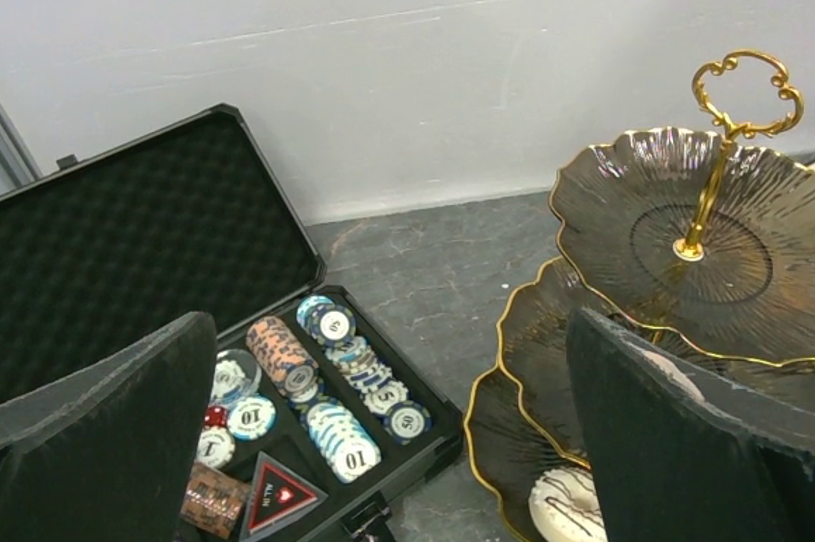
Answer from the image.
**Question:** Pushing the donut @ <562, 500> rightward: does that bring it nearer the image centre?
[a] yes
[b] no
**Answer:** [b]

**Question:** Is the white chip @ <252, 416>'s pixel x-coordinate less than half the image width?
[a] no
[b] yes
**Answer:** [b]

**Question:** Which way should I push the white chip @ <252, 416> to get it farther from the donut @ <562, 500>: right or left, from the camera's view?
[a] right
[b] left
**Answer:** [b]

**Question:** If pixel rows were numbered from the bottom of the photo upward, which of the donut @ <562, 500> or the white chip @ <252, 416> would sit on a lower-numbered row?
[a] the white chip
[b] the donut
**Answer:** [b]

